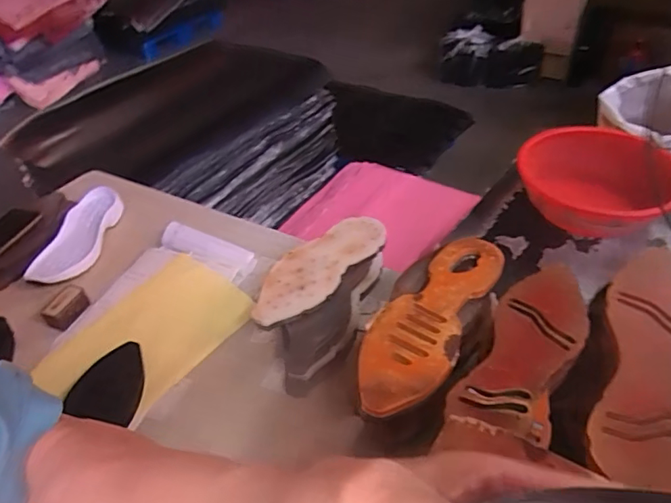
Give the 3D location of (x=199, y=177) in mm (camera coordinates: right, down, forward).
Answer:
(-390, -213, 1480)

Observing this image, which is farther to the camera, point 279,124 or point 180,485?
point 279,124

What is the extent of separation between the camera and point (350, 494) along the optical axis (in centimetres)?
16.1

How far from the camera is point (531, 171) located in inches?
56.72

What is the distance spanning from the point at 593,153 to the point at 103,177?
4.127 ft

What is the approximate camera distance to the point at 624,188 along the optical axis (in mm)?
1389

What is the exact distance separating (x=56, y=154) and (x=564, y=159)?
155.8 cm

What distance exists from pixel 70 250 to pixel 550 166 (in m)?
1.208

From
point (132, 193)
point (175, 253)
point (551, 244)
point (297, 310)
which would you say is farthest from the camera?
point (551, 244)

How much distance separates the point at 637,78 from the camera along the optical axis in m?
1.653

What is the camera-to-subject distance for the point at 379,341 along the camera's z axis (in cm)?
57.8

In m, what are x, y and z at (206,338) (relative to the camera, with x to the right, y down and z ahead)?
(-0.194, 0.131, 0.774)

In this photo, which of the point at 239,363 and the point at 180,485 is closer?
the point at 180,485

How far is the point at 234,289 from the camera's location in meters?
0.837

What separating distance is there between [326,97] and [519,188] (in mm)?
751

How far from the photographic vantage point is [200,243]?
91.6 centimetres

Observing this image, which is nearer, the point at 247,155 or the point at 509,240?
the point at 509,240

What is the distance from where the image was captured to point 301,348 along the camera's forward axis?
2.183 feet

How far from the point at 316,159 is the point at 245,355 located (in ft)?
4.212

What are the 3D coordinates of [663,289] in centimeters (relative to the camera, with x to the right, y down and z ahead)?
(40.1, 4.6, 62.9)

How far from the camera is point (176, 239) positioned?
0.931 meters

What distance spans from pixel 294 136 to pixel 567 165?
86.5 centimetres

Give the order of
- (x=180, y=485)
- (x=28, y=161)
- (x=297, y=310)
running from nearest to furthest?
(x=180, y=485)
(x=297, y=310)
(x=28, y=161)
